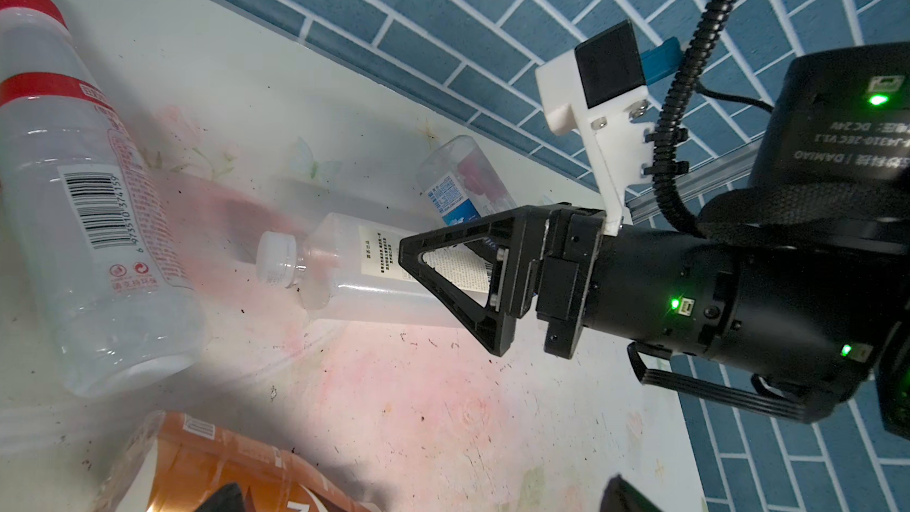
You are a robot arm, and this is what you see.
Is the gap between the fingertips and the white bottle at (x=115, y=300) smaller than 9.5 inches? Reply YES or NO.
YES
